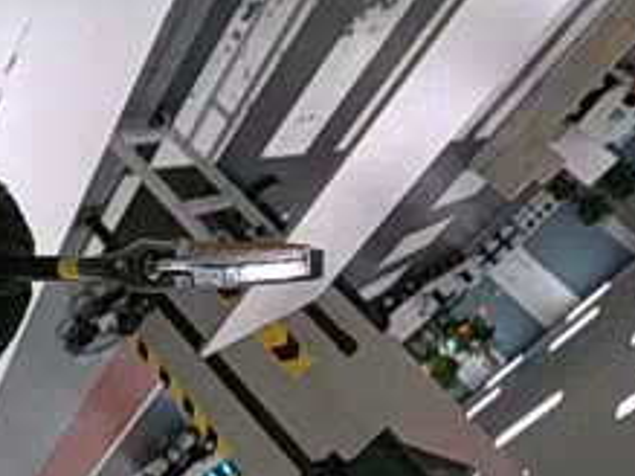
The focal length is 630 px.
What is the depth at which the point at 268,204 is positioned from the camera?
3.262 metres

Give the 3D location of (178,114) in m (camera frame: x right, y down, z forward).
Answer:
(-0.468, -0.411, 2.074)

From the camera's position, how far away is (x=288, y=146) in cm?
293.5

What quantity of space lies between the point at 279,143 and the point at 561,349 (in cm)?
974.5

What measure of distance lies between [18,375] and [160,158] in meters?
1.332

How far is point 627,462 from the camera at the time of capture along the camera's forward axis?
504.0 cm

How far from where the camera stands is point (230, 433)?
289.6cm

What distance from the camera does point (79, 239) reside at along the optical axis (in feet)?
7.060

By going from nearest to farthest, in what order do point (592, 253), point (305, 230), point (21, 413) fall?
1. point (305, 230)
2. point (21, 413)
3. point (592, 253)

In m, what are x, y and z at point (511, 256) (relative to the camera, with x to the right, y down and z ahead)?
(3.758, 0.392, 13.048)

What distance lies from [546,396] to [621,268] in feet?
14.407

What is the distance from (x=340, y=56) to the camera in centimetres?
264.6

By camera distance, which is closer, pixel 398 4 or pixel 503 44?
pixel 503 44

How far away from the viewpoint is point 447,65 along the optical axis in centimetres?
121.4

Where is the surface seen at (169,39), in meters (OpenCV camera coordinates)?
(-0.429, -0.572, 1.796)

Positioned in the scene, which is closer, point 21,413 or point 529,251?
point 21,413

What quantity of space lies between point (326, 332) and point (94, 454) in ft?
9.918

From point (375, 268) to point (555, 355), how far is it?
4.996 m

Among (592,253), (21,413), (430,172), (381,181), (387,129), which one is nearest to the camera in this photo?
(387,129)

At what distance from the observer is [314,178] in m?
3.516

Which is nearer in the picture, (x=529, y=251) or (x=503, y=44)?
(x=503, y=44)

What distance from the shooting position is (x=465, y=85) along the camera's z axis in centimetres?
140.4

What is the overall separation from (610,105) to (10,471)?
798.5cm
